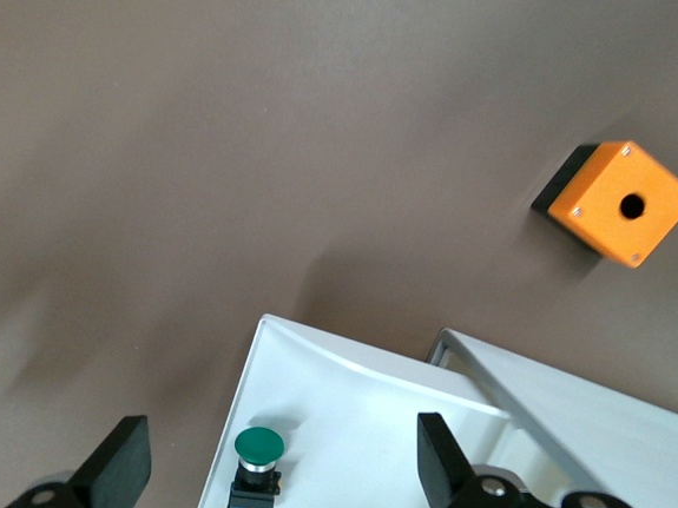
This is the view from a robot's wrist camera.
Width-wise, the green-capped button at pixel (258, 446) comes in at 1.3 inches.
The z-distance from the camera to the orange box at pixel (610, 195) is 14.0 inches.
Looking through the camera, the green-capped button at pixel (258, 446) is about 13.7 inches away.
